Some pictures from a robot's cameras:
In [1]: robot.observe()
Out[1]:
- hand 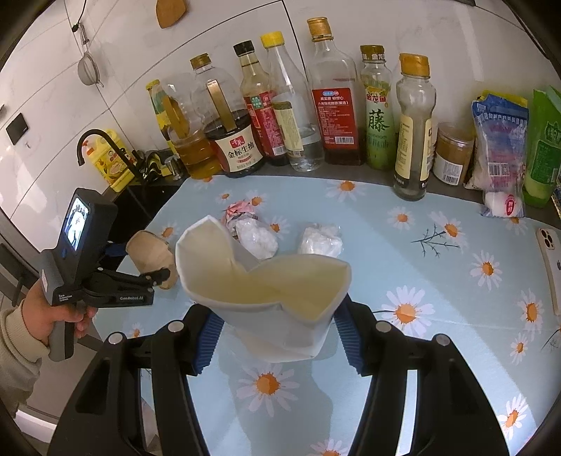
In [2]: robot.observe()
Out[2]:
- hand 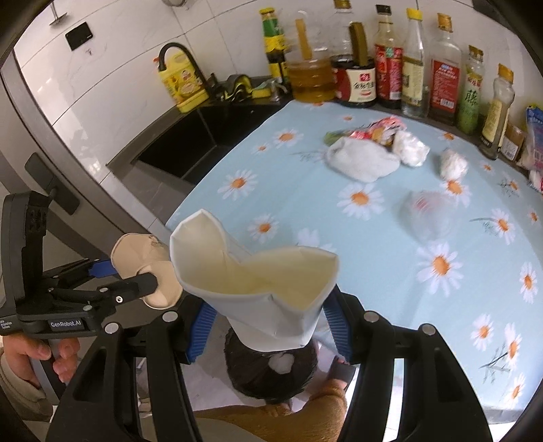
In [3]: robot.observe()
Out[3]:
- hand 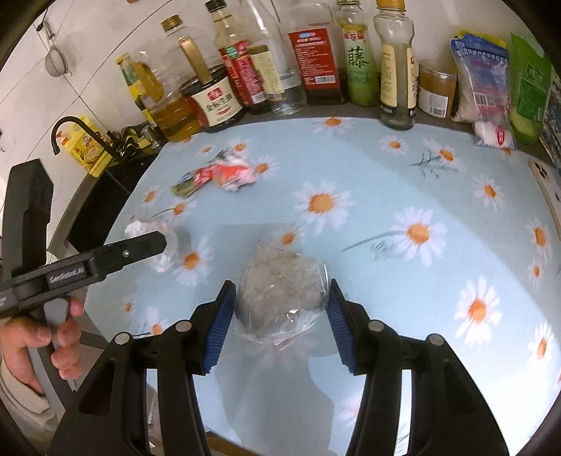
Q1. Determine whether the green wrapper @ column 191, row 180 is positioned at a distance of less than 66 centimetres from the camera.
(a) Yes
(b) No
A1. (a) Yes

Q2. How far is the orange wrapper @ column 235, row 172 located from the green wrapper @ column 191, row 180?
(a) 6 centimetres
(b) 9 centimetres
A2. (b) 9 centimetres

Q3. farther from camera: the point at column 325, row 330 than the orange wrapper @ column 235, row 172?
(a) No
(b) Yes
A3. (a) No

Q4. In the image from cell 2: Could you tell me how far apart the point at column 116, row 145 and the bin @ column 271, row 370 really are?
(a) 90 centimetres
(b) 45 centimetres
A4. (a) 90 centimetres

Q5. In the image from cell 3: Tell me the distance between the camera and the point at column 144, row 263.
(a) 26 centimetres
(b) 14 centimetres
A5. (a) 26 centimetres

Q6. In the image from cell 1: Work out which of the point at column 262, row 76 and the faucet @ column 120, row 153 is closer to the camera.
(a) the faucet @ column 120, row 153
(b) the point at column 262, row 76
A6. (b) the point at column 262, row 76

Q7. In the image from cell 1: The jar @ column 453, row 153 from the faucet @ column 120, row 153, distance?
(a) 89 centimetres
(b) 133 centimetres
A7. (a) 89 centimetres

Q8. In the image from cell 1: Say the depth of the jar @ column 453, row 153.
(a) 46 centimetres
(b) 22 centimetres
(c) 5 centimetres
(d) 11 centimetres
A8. (b) 22 centimetres

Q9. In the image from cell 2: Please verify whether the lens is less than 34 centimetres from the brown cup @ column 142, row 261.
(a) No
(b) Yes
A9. (b) Yes

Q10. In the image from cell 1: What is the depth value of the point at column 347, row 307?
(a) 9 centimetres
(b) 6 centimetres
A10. (a) 9 centimetres

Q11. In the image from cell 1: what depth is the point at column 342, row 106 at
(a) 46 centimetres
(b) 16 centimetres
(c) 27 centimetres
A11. (c) 27 centimetres

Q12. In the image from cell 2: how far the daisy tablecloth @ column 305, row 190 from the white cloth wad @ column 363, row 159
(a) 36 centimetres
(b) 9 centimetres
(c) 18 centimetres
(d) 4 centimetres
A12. (b) 9 centimetres

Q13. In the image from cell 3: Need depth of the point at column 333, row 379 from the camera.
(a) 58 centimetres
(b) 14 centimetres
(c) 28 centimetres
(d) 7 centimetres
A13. (b) 14 centimetres

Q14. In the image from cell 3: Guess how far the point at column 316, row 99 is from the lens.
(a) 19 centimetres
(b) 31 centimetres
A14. (b) 31 centimetres

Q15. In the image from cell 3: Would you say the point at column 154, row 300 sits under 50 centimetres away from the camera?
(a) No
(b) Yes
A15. (b) Yes

